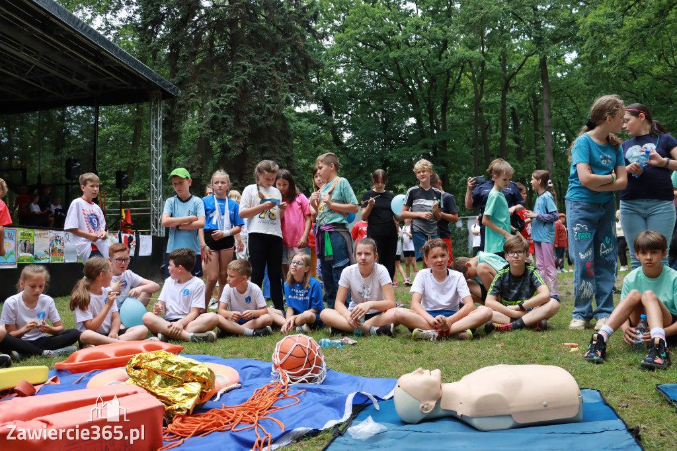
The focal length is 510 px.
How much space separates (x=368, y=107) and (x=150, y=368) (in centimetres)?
2238

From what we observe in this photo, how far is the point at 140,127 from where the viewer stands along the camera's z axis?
916 inches

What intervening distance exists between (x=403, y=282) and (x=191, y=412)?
8168 millimetres

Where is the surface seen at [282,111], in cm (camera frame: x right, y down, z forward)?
(-198, -404, 1809)

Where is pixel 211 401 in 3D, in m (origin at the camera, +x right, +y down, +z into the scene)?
(-0.74, 1.03, 2.99)

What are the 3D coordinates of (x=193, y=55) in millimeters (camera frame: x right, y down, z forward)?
(-5188, -6062, 18250)

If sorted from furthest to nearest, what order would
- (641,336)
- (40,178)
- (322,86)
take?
(322,86)
(40,178)
(641,336)

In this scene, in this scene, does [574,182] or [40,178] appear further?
[40,178]

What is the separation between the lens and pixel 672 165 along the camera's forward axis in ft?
13.6

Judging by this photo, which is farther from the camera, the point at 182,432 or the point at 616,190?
the point at 616,190

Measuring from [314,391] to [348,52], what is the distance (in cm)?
2197

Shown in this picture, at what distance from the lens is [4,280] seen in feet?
27.2

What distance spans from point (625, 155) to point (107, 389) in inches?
175

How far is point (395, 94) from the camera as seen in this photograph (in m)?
24.0

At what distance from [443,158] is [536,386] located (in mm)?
21566

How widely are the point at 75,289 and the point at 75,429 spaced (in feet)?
10.0

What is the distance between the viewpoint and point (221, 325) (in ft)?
16.9

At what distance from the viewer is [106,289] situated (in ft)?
16.4

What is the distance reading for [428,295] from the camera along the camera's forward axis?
494cm

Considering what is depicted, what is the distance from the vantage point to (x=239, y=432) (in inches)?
99.0

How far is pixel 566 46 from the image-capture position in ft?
63.5

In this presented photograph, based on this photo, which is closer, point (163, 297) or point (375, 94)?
point (163, 297)

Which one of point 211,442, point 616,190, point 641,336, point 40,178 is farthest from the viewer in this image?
point 40,178
